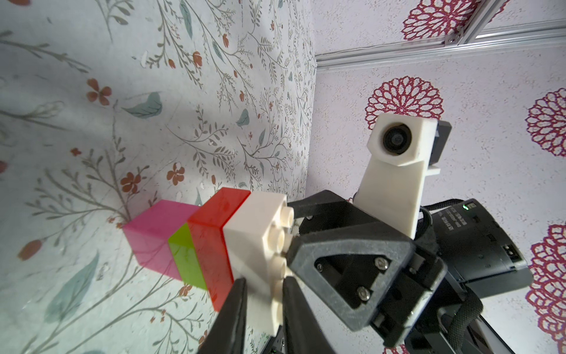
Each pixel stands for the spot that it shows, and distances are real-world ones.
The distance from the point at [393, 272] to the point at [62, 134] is 7.2 inches.
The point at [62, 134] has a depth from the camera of 3.5 inches.
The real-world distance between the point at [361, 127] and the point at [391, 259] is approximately 25.1 inches.
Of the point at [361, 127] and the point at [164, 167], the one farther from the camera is the point at [361, 127].
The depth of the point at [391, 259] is 4.7 inches.
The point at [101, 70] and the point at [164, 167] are 2.5 inches apart.
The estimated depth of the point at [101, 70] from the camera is 4.0 inches.
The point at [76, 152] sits 3.7 inches from the camera.
